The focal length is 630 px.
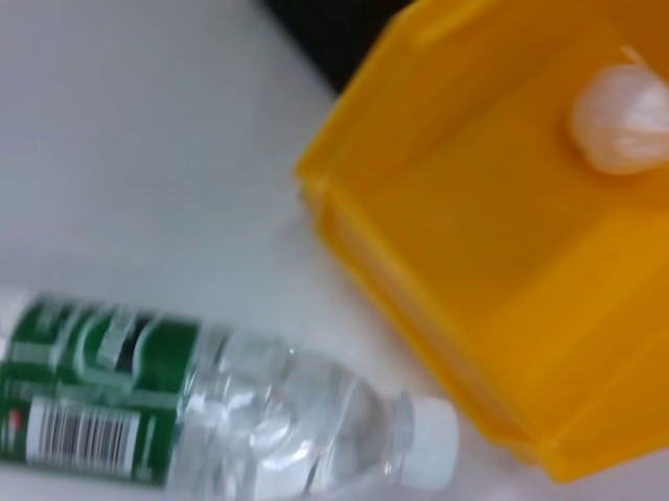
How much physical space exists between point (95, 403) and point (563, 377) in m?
0.187

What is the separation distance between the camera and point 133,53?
29.5 cm

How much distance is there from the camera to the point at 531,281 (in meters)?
0.290

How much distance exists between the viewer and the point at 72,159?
0.274 m

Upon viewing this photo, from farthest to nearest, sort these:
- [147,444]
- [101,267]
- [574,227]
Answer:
[574,227]
[101,267]
[147,444]

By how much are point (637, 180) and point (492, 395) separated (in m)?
0.161

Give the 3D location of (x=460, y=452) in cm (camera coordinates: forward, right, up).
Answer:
(26.6, 5.0, -8.4)

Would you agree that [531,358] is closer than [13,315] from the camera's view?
No

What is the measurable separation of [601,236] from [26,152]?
26.1cm

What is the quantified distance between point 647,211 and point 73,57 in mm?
280

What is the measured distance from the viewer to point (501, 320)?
282mm

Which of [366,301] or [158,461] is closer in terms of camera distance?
[158,461]

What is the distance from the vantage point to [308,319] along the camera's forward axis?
0.270m

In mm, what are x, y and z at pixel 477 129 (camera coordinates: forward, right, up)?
(308, 66, 59)

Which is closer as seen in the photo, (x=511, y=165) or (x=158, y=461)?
(x=158, y=461)

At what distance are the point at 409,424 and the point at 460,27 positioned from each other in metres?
0.134

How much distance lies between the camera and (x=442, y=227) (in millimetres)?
290

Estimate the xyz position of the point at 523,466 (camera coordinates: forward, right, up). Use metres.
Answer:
(0.269, 0.076, -0.090)

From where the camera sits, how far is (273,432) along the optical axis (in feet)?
0.699

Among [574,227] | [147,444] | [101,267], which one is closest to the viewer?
[147,444]

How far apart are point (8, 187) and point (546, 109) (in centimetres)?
25.0

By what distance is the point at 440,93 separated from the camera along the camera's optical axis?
0.234m

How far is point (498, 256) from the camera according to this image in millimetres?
291
